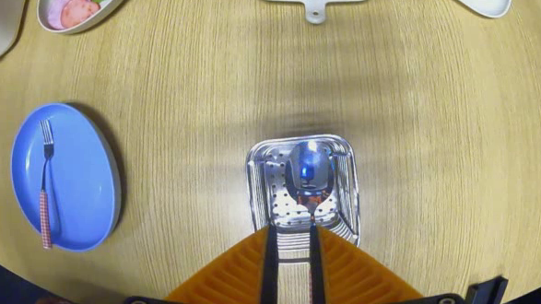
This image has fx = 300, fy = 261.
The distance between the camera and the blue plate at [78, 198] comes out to 31.8cm.
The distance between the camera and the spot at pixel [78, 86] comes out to 32.9cm.
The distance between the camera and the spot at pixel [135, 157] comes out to 31.5cm.
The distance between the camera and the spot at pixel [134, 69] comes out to 31.8cm.
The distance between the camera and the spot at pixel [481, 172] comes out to 26.7cm.
